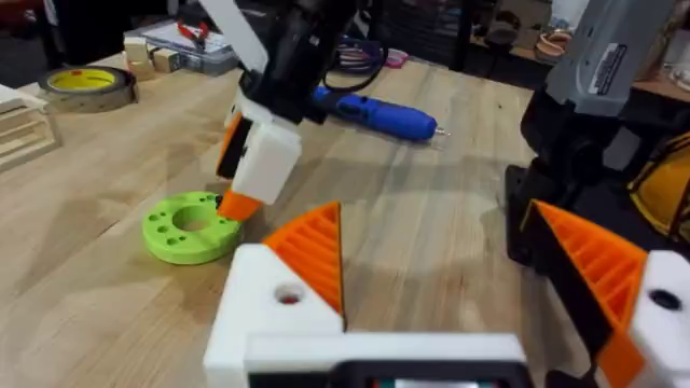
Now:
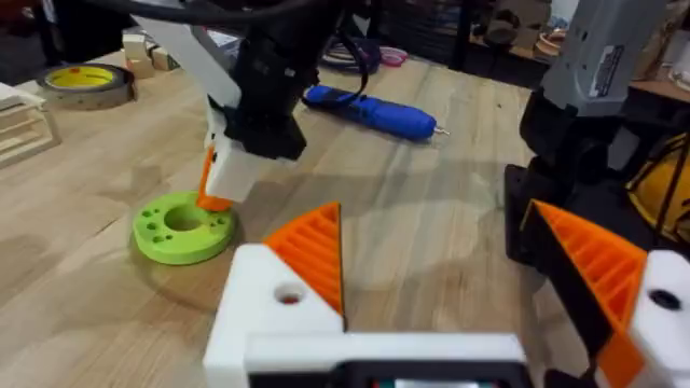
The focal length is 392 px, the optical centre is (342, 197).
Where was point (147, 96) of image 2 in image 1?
[148, 98]
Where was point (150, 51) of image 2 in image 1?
[151, 53]
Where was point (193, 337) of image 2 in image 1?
[195, 338]
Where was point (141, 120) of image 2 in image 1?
[143, 122]
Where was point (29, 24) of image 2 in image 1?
[30, 26]
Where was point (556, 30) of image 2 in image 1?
[557, 31]
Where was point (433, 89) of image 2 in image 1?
[434, 91]
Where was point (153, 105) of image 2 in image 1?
[154, 107]
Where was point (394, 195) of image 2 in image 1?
[394, 196]
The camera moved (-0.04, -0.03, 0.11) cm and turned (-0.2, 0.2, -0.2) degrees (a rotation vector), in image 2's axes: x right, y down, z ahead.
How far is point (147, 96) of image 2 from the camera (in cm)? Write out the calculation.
Match in image 1: (148, 98)
Lens distortion: small
Without the rotation = (148, 98) rotated by (0.2, -0.2, 0.2) degrees = (146, 96)
Shift in x = 146 − 147 = -1 px, too small to triangulate
Depth by eye ≈ 59.1 cm
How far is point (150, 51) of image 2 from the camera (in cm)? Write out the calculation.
Match in image 1: (151, 53)
Lens distortion: small
Without the rotation = (151, 53) rotated by (0.2, -0.2, 0.2) degrees = (150, 51)
Shift in x = 150 − 150 = 0 px, too small to triangulate
Depth by eye ≈ 66.5 cm
